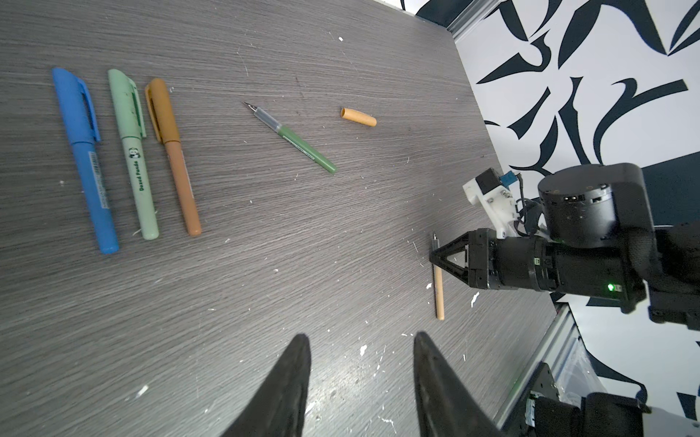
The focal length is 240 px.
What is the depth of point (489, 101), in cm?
66.7
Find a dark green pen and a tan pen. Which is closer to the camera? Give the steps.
Dark green pen: pixel (285, 132), depth ≈ 28.5 cm
Tan pen: pixel (156, 90), depth ≈ 21.9 cm
Depths: 21.9 < 28.5
Answer: tan pen
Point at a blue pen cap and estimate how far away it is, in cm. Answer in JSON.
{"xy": [71, 88], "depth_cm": 18.5}
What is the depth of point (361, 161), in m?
0.35
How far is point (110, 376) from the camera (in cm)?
17.0
